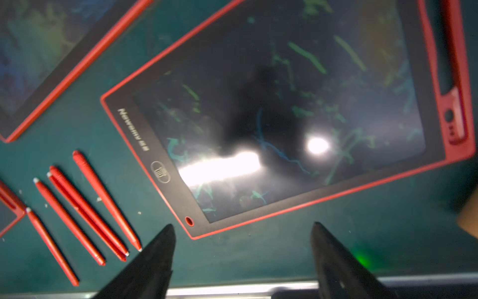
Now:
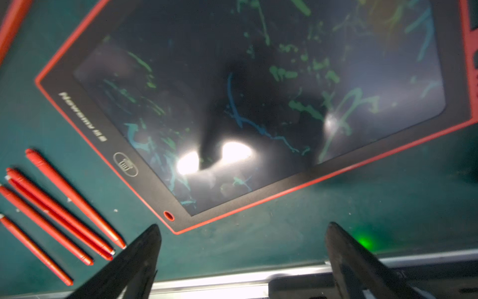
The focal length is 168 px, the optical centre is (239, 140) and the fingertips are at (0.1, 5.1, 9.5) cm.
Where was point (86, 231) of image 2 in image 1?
[107, 230]
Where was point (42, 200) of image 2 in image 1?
[74, 197]
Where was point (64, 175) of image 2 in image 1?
[100, 177]
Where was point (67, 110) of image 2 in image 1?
[121, 123]
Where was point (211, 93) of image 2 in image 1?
[243, 121]
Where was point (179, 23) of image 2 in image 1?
[227, 68]
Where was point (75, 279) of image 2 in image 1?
[81, 280]
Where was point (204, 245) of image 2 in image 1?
[215, 252]
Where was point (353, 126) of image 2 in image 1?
[355, 157]
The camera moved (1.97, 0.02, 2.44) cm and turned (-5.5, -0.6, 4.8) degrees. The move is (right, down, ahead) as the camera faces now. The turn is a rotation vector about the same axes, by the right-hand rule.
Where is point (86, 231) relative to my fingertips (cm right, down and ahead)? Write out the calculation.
Same point in image 1: (107, 230)
Lens distortion: small
With the camera's turn undone = (107, 230) rotated by (5.5, 0.6, -4.8) degrees = (123, 219)
Parallax in x = 123 - 86 = 37 px
Pixels from centre = 123 - 239 = -116 px
Depth = (focal length * move right - pixels from centre * move ahead) / parallax = (168 * 1.97 - (-116) * 2.44) / 37 = (330.96 - (-283.04)) / 37 = 614 / 37 = 16.6 cm
Right of the camera ~ -15.1 cm
Down from the camera ~ 8.5 cm
From the fingertips = (right, down, depth) - fingertips = (-15.1, 8.5, 16.6) - (0.1, 5.1, 9.5) = (-15.2, 3.4, 7.1) cm
Would closing now pinch that exact spot? no
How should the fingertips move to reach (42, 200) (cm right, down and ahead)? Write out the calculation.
Same point in image 1: (74, 197)
Lens distortion: small
With the camera's turn undone = (74, 197) rotated by (5.5, 0.6, -4.8) degrees = (87, 192)
Parallax in x = 87 - 42 = 45 px
Pixels from centre = 87 - 239 = -152 px
Depth = (focal length * move right - pixels from centre * move ahead) / parallax = (168 * 1.97 - (-152) * 2.44) / 45 = (330.96 - (-370.88)) / 45 = 701.84 / 45 = 15.6 cm
Right of the camera ~ -18.3 cm
Down from the camera ~ 5.3 cm
From the fingertips = (right, down, depth) - fingertips = (-18.3, 5.3, 15.6) - (0.1, 5.1, 9.5) = (-18.4, 0.2, 6.1) cm
Would closing now pinch that exact spot? no
